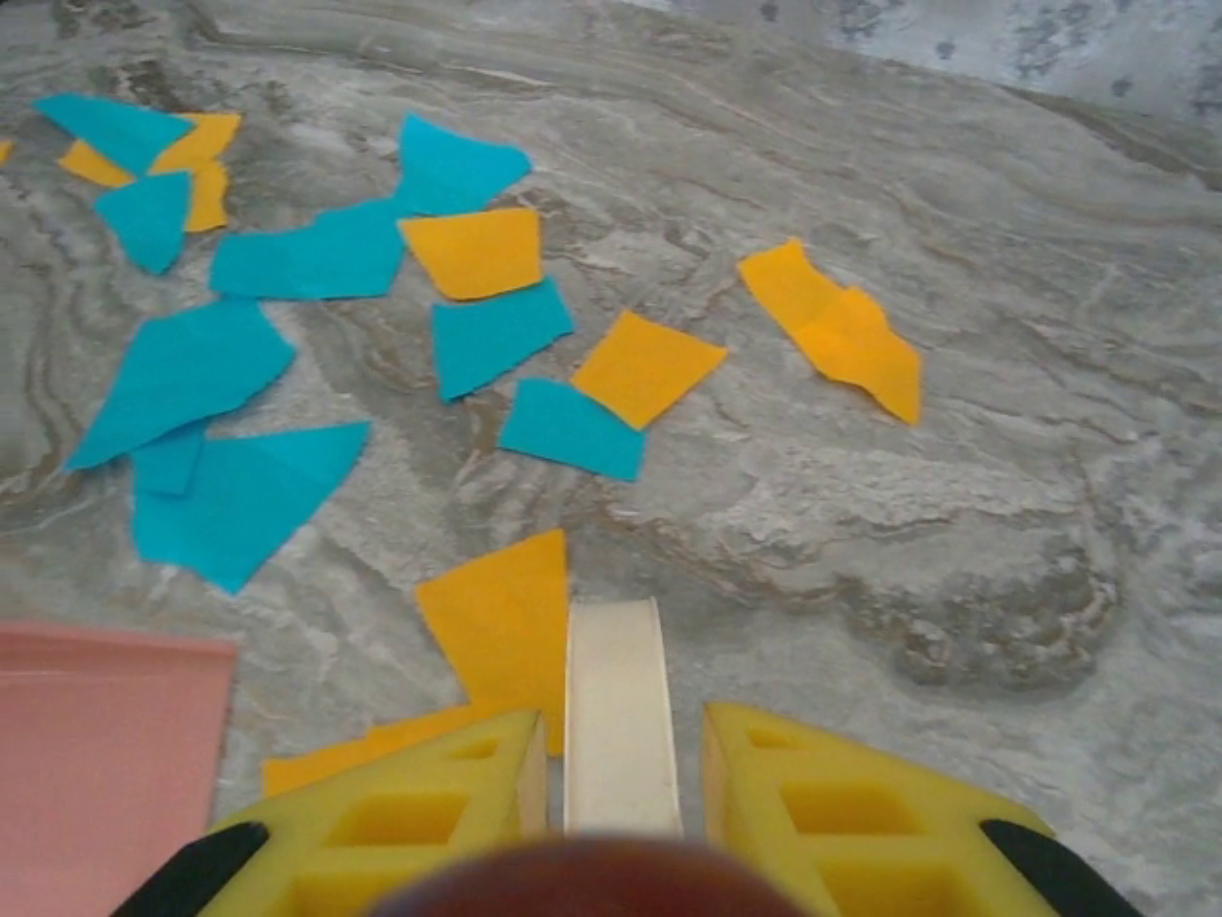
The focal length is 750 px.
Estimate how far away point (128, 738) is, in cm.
22.5
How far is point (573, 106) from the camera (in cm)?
42.1
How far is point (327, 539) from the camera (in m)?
0.27
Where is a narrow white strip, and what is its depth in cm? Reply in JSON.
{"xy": [619, 736], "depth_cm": 8.9}
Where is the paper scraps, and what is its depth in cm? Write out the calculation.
Pixel: (474, 251)
Edge pixels: (418, 263), (541, 247)
Apparent span = √((541 - 418)² + (263 - 247)²) = 124 px
True span ≈ 5.8 cm
Distance = focal length · true span / apparent span = 750 · 5.8 / 124 = 35.1 cm
